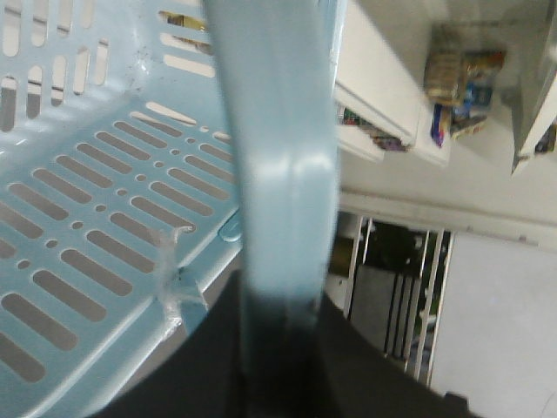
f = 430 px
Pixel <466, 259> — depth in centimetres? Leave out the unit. 178.2
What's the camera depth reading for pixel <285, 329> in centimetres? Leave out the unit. 8.6
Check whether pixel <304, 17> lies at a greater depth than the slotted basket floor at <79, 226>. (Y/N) N
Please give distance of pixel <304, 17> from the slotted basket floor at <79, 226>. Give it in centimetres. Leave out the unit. 24.6
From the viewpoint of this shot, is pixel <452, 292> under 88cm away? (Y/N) N
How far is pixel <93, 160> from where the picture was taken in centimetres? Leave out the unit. 32.4
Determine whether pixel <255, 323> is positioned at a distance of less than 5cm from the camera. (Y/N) N
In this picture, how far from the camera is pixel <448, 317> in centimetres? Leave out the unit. 181.9
